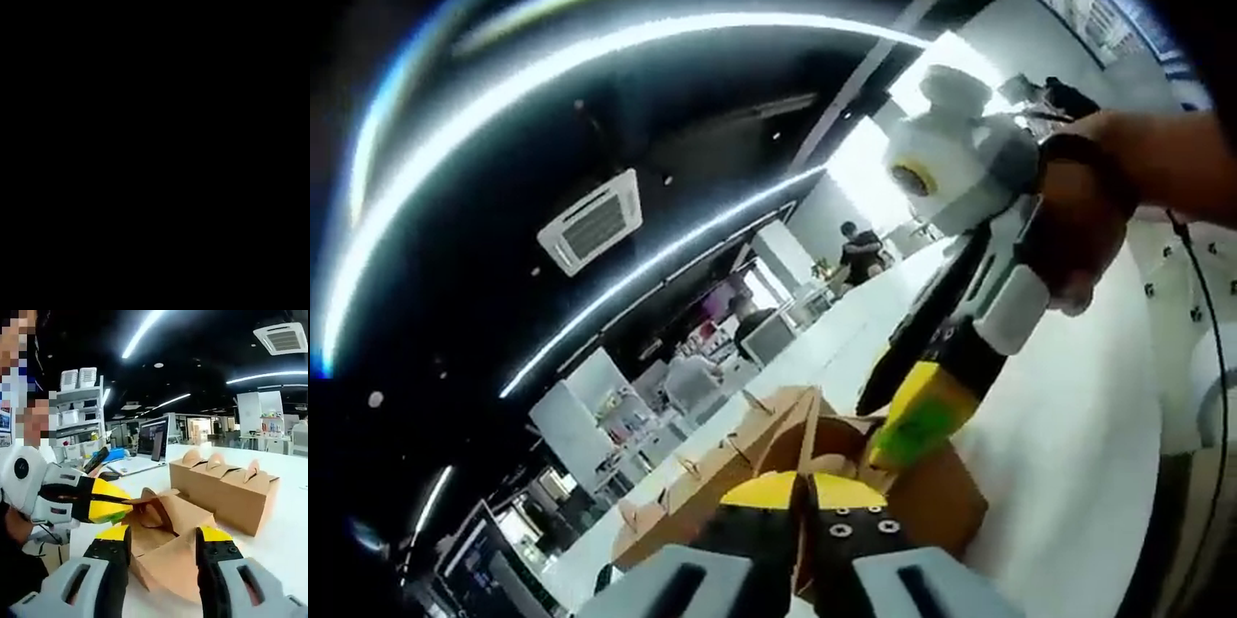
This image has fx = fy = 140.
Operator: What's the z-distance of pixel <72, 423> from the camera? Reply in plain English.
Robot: The depth is 5.8 ft.
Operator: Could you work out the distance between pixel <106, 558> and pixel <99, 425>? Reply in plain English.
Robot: Roughly 7.2 ft in a straight line.
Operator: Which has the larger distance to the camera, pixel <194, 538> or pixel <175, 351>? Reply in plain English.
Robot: Pixel <175, 351> is the farther one.
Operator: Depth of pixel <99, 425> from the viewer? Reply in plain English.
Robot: Estimated at 6.5 ft.
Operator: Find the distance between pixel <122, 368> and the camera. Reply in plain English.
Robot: Somewhere near 8.7 ft.
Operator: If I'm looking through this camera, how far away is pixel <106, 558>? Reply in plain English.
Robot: 0.2 ft, roughly.
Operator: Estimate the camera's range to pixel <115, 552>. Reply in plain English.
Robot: I'd estimate 0.2 ft.
